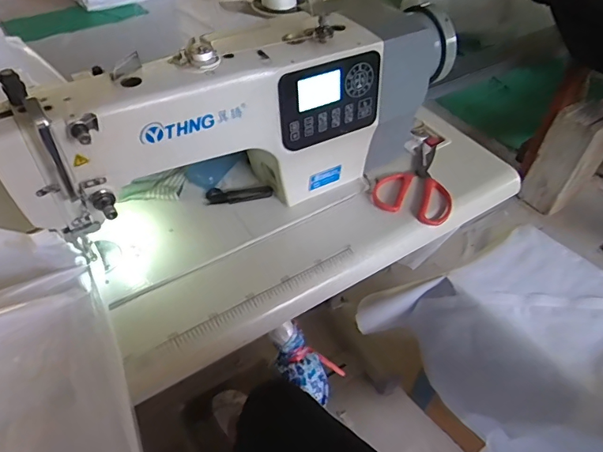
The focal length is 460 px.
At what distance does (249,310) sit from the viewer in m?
0.58

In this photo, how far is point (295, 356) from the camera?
2.537ft

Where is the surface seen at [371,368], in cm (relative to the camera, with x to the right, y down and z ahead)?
(19.5, 40.0, 129.3)

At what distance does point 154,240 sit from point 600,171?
6.002 ft

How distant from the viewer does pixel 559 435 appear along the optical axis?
778 millimetres

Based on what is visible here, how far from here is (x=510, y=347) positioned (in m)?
0.81

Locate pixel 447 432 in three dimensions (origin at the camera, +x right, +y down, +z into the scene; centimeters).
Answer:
(38.2, 54.0, 120.2)

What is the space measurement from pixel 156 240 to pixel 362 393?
855mm

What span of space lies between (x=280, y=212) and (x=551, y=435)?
60.6 centimetres

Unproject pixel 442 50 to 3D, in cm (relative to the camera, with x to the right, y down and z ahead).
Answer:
(20.9, -26.1, 68.2)

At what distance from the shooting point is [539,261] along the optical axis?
0.91 metres

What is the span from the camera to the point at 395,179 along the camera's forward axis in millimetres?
737

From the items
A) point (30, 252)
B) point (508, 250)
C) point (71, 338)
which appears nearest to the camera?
point (71, 338)

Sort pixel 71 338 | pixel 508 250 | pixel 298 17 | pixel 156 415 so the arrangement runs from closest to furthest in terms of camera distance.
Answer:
pixel 71 338 < pixel 298 17 < pixel 508 250 < pixel 156 415

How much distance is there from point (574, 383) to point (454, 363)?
9.40 inches

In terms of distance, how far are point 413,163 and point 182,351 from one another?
1.582 ft

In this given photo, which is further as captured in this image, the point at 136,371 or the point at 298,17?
the point at 298,17

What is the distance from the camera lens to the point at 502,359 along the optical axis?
0.83 meters

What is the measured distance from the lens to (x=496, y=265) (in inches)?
35.16

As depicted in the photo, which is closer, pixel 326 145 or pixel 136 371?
pixel 136 371

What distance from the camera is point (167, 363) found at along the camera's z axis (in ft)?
1.72

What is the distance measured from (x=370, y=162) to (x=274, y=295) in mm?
291
